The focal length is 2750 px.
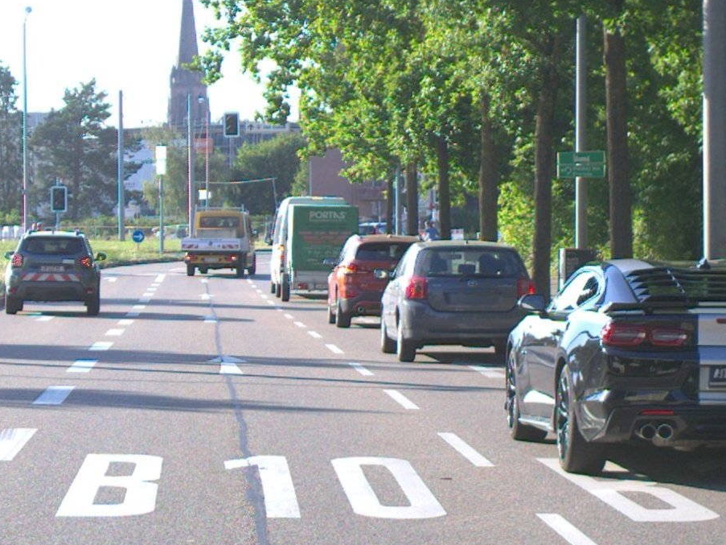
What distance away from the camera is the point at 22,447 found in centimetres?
1855

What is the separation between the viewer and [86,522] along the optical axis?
45.9 feet

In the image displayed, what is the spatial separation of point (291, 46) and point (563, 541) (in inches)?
1797

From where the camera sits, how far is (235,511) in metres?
14.6

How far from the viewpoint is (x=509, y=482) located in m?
16.6

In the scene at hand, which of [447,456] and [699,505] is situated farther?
[447,456]

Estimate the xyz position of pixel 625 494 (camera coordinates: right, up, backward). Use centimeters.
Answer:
(151, -127, -1600)

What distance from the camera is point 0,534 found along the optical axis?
13.3m

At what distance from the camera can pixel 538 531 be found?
45.8 ft

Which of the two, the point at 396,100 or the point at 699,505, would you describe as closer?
the point at 699,505

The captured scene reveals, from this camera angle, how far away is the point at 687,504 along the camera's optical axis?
15409 millimetres

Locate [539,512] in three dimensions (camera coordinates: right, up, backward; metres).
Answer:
(0.95, -1.28, -14.94)

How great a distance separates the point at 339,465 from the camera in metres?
17.6

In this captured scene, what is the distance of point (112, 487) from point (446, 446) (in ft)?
12.9

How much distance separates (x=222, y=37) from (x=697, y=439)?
47.3 m

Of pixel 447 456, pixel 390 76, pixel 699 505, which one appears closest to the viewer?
pixel 699 505

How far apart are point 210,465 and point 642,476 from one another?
2.71m

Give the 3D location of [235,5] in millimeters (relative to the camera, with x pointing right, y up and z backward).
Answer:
(-2701, 5642, -58535)

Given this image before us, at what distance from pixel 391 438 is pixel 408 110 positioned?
163 feet

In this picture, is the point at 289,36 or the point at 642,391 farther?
the point at 289,36

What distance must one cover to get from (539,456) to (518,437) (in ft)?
5.96

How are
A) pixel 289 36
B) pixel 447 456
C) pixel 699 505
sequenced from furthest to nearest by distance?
pixel 289 36 → pixel 447 456 → pixel 699 505

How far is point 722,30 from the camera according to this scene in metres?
40.8
